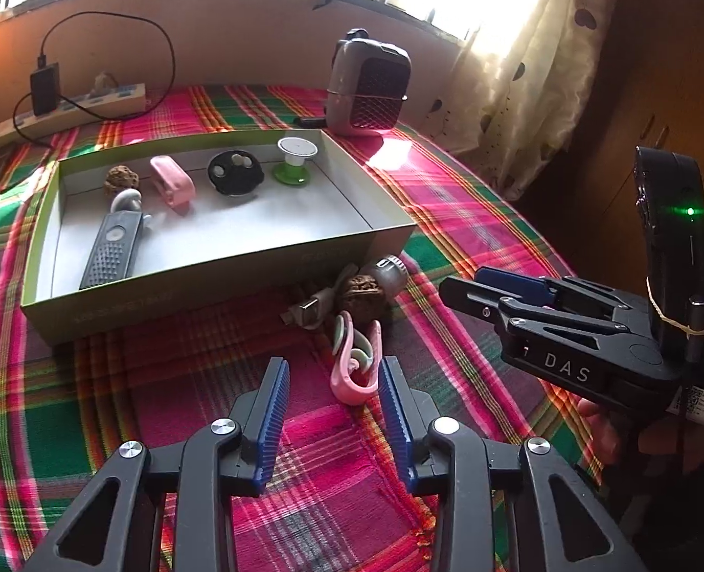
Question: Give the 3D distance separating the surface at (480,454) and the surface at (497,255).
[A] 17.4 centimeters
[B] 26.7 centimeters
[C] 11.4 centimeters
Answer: B

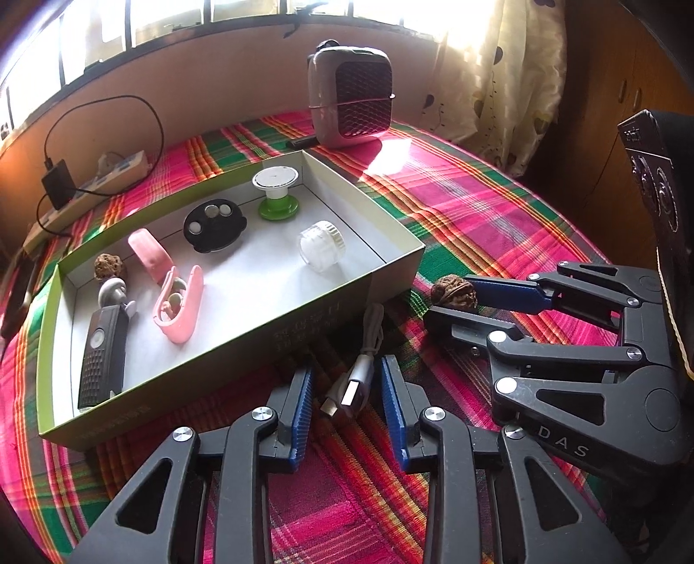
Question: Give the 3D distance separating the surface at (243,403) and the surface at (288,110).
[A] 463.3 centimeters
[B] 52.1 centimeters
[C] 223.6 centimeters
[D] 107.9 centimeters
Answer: B

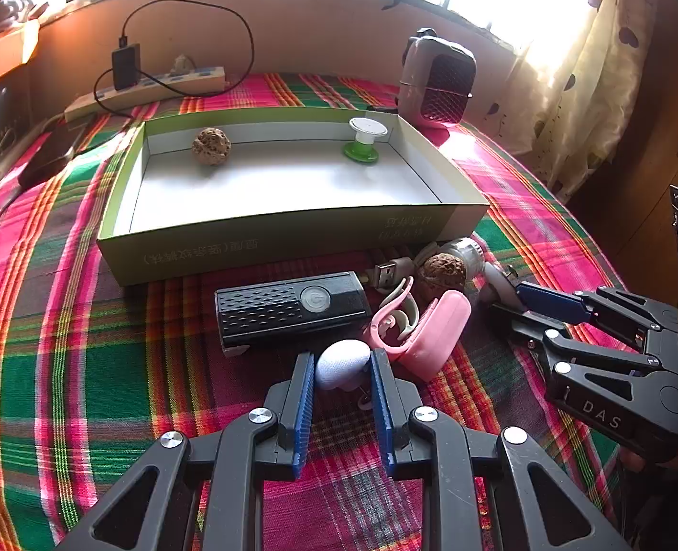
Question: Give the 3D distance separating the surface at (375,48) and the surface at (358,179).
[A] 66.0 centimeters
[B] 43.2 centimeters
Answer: B

